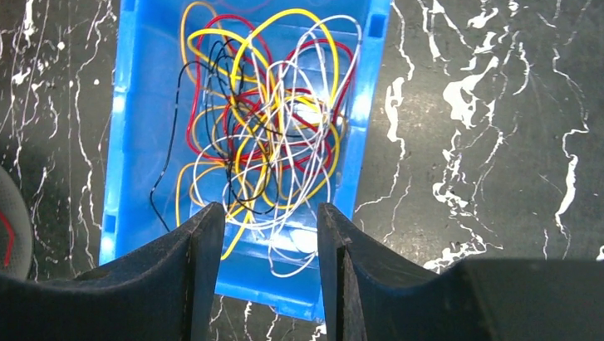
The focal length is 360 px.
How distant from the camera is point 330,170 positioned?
0.30 m

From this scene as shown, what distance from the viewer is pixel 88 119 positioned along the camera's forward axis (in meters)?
0.33

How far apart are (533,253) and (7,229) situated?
49.5cm

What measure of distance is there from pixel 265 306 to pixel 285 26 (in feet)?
0.82

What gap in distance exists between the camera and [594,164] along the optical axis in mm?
291

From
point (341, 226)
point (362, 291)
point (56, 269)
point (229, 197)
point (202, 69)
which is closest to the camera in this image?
point (362, 291)

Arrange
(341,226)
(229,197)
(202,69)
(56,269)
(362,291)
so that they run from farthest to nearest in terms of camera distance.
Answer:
(56,269), (229,197), (202,69), (341,226), (362,291)

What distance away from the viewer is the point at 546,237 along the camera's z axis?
0.30m

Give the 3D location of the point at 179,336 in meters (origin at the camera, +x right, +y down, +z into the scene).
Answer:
(-0.029, 0.039, 0.083)

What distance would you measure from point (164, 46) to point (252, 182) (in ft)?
0.43

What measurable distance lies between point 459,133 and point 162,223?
0.25m

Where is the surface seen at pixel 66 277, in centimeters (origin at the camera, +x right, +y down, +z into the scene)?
(-24.1, 10.9, 35.6)

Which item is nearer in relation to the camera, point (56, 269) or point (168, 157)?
point (168, 157)

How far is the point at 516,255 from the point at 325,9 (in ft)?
0.82

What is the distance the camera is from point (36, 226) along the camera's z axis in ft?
1.15

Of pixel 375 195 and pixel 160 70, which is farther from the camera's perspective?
pixel 375 195

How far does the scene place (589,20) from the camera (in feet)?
0.92

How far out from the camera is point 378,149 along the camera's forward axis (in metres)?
0.31

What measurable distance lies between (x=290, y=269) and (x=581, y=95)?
27.1 centimetres

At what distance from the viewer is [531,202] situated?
30.0cm

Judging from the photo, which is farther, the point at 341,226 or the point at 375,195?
the point at 375,195

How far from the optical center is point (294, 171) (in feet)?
0.95

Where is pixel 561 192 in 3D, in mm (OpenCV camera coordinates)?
(209, 18, 297)
